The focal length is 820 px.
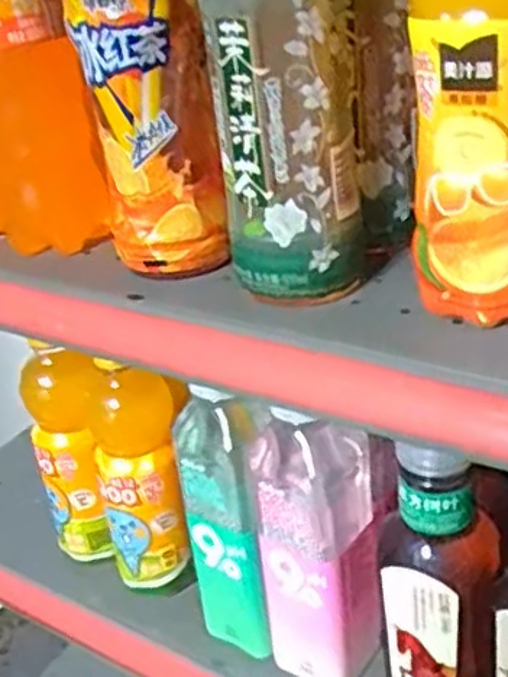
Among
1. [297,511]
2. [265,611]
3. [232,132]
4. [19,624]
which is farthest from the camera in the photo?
[19,624]

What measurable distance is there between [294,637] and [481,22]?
377 mm

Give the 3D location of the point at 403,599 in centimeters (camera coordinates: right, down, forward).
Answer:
(8.2, 14.3, 45.5)

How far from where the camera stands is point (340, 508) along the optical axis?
0.490 metres

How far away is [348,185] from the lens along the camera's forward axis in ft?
1.212

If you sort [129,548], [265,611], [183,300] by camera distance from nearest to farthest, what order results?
[183,300]
[265,611]
[129,548]

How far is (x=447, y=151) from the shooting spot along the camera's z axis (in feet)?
1.042

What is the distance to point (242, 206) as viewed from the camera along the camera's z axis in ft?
1.237

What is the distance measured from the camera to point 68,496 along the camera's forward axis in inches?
24.21

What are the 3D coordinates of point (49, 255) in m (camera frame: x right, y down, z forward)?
(-0.123, -0.050, 0.494)

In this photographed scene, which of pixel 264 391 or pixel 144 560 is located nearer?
pixel 264 391

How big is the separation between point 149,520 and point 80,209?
0.226 m

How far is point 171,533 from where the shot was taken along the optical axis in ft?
1.915

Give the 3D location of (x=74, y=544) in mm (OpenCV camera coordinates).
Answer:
(-137, 157, 639)

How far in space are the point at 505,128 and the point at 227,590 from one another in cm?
35.5

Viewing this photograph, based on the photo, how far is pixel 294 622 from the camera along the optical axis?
508mm

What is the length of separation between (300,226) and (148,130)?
3.55 inches

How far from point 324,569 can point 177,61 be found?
0.947 feet

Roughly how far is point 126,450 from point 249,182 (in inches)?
10.02

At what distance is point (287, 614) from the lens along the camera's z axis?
19.97 inches

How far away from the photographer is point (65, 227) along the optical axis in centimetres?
49.0

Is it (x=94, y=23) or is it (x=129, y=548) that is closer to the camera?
(x=94, y=23)

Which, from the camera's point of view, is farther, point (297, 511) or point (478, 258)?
point (297, 511)
